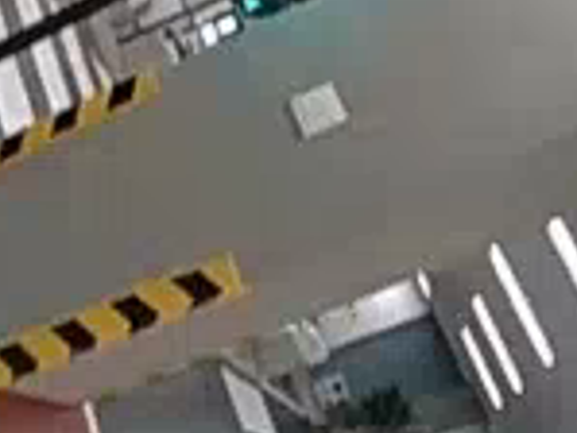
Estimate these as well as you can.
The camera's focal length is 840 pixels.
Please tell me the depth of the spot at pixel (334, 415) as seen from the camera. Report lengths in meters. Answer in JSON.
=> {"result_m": 11.44}
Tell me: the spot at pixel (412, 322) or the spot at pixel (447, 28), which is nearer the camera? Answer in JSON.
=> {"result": "spot at pixel (447, 28)"}
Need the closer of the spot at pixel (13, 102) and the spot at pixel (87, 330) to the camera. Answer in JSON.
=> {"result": "spot at pixel (87, 330)"}
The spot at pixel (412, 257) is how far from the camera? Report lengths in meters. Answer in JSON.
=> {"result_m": 2.69}
